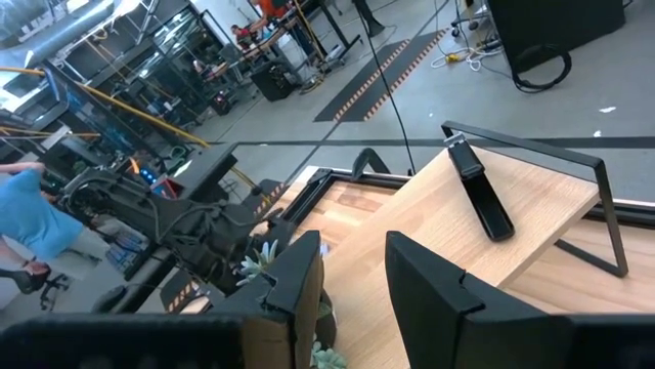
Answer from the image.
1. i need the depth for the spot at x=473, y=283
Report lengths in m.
Approximately 0.07 metres.
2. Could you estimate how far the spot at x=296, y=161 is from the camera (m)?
Approximately 3.50 metres.
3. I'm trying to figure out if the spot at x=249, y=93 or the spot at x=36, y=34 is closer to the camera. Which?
The spot at x=36, y=34.
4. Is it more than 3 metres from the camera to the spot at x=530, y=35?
No.
